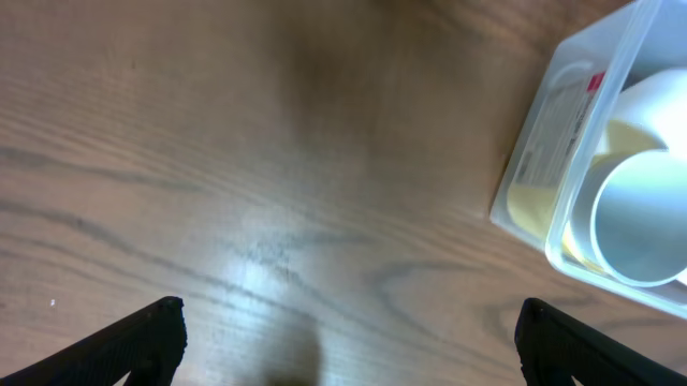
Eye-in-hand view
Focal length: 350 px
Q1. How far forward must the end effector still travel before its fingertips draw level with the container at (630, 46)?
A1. 13.9 cm

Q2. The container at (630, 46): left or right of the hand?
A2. Right

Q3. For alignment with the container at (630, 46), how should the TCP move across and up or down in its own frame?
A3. 15.9 cm to the right / 6.2 cm up

